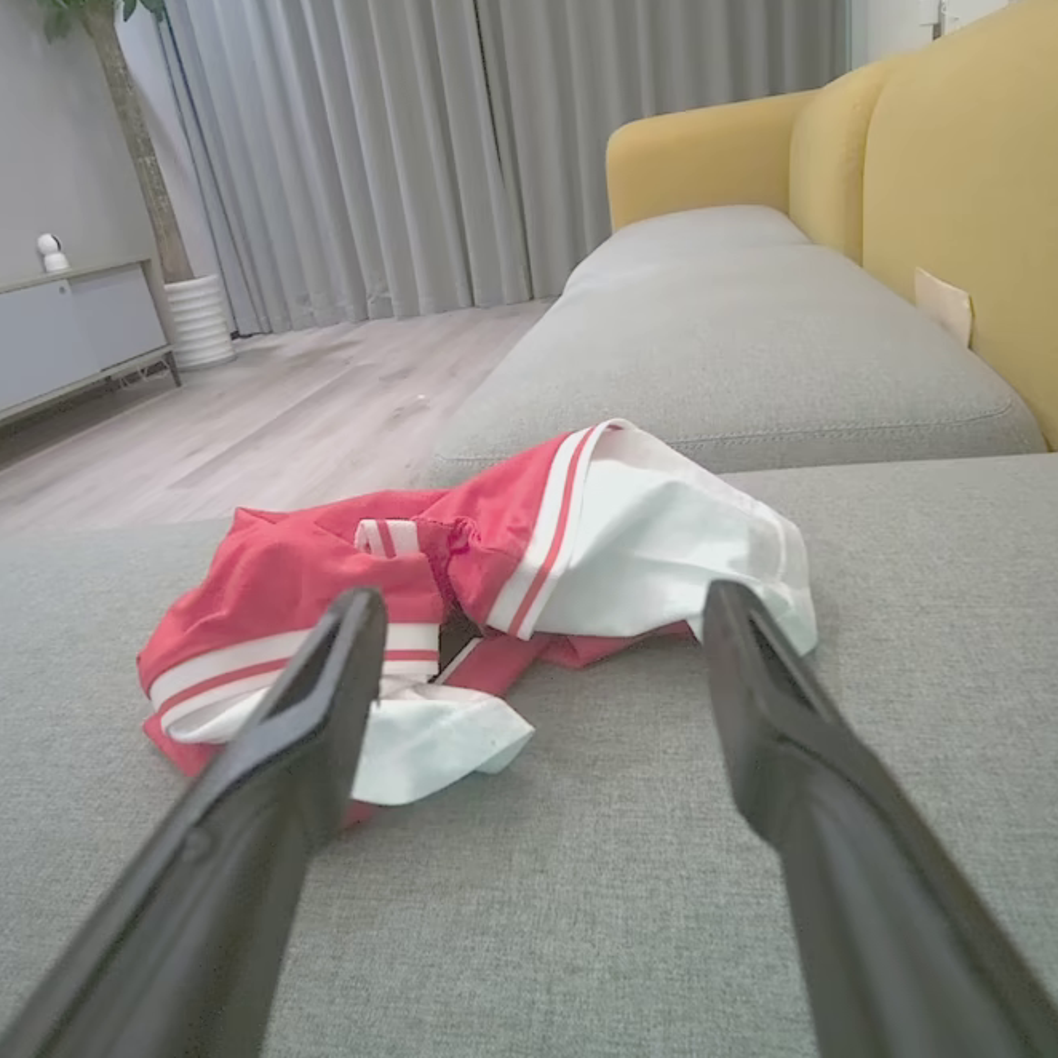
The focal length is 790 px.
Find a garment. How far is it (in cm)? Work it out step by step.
Pixel: (571, 548)
Edge pixels: (151, 698), (800, 540)
Size in the image = √((800 − 151)² + (698 − 540)²) = 668 px
True size ≈ 23.4 cm
Distance from the camera = focal length × true size / size in the image = 790 × 23.4 / 668 = 27.7 cm
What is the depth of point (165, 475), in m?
2.02
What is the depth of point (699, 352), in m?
0.80
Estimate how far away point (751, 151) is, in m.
2.57
